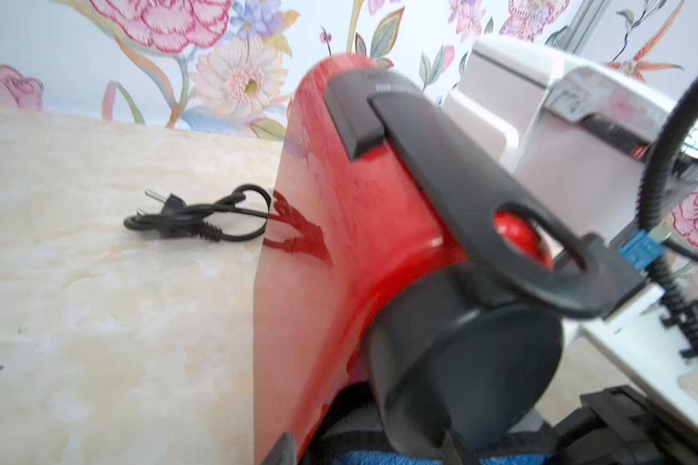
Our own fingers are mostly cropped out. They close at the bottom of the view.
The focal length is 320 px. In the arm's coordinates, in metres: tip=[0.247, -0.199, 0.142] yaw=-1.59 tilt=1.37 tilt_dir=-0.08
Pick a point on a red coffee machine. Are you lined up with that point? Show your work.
Red coffee machine: at (411, 291)
Where the gripper would land if lowered straight down: (372, 449)
Gap right in the picture ≈ -0.002 m
Gap up in the picture ≈ 0.023 m
Picture right, in the arm's axes = (cos(yaw), sin(yaw)) = (cos(-1.59), sin(-1.59)) = (-0.019, -1.000)
Picture up, in the arm's axes = (-sin(yaw), cos(yaw)) = (1.000, -0.019)
Move = gap right × picture right + gap up × picture up = -0.002 × (-0.019, -1.000) + 0.023 × (1.000, -0.019) = (0.023, 0.002) m
New position = tip + move = (0.247, -0.199) + (0.023, 0.002) = (0.270, -0.197) m
Distance to move = √(0.023² + 0.002²) = 0.023 m
Lined up (within 0.02 m)? 0.023 ≥ 0.02, so no
